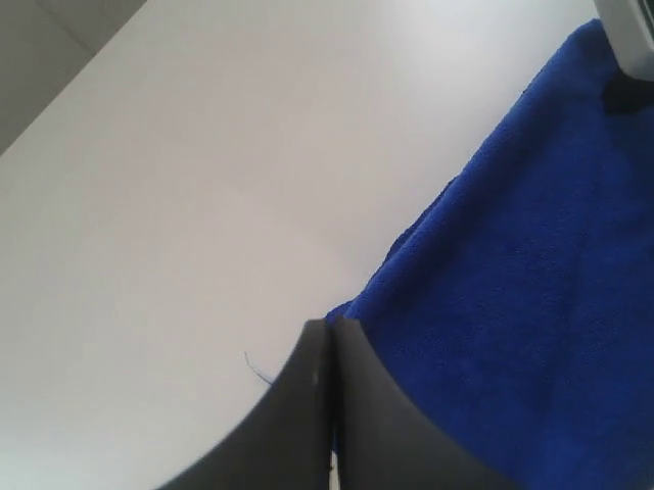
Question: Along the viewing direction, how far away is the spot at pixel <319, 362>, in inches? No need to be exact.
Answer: 4 in

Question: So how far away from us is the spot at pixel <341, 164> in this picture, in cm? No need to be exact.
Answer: 36 cm

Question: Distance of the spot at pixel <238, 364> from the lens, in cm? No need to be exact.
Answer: 32 cm

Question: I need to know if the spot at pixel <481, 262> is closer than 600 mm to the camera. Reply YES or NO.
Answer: YES

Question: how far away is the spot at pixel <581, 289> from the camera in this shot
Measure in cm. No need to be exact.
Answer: 27 cm

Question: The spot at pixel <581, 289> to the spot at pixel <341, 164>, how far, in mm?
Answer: 170 mm

